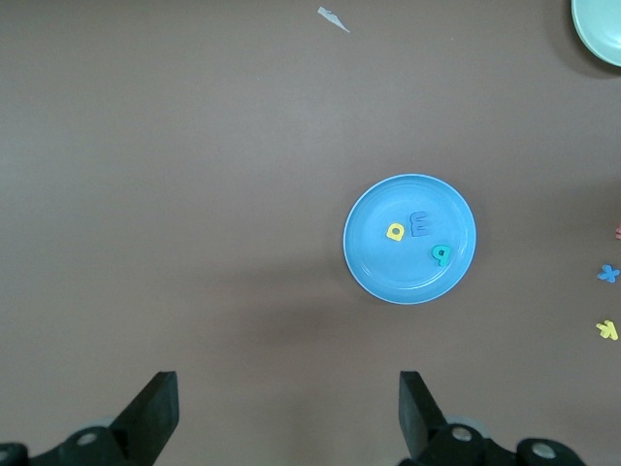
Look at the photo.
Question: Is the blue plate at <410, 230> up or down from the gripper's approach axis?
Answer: up

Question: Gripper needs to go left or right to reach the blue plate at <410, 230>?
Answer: right

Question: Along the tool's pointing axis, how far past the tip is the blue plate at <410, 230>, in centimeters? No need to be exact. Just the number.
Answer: 41

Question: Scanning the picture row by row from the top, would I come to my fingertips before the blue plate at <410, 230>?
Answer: no

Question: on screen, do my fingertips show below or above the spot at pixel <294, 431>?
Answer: above

